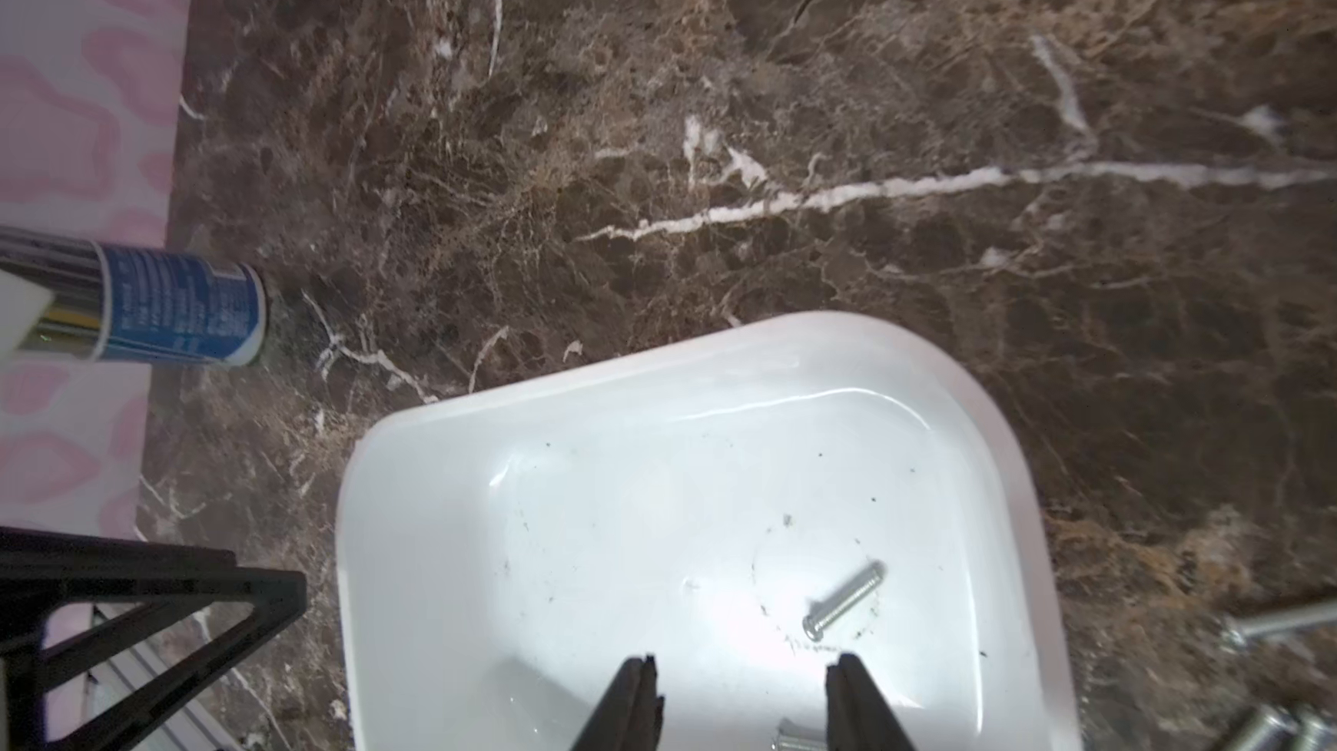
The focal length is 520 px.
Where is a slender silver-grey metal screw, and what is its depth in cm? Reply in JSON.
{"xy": [827, 611], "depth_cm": 18.9}
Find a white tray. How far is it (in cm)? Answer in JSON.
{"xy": [581, 518], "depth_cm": 23.6}
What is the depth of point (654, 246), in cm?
22.1
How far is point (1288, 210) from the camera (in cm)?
13.9
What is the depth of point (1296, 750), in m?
0.14
